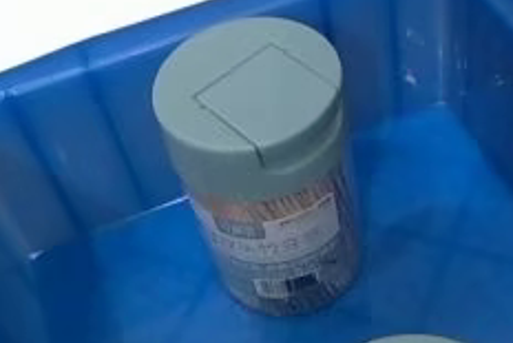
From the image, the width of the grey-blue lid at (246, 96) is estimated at 1.7 inches.
